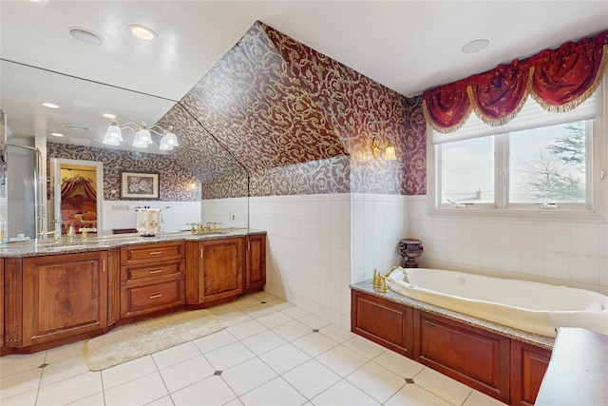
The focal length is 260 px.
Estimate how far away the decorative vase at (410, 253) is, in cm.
293.8
